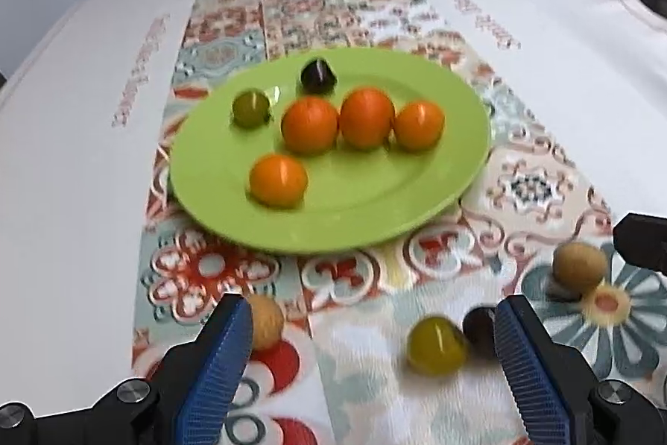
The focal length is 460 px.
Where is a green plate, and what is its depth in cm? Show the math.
Location: (364, 197)
Edges: (170, 166), (488, 135)
Size in pixels = √((488 - 170)² + (166 - 135)²) = 320 px
Physical size ≈ 20.9 cm
Depth = focal length × physical size / size in pixels = 460 × 20.9 / 320 = 30.0 cm
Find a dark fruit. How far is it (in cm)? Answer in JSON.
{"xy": [480, 318], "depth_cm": 19.0}
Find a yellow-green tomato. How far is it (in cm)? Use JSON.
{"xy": [438, 349], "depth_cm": 18.3}
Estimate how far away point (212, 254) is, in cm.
25.6
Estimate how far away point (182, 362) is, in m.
0.085
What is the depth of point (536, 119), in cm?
33.0
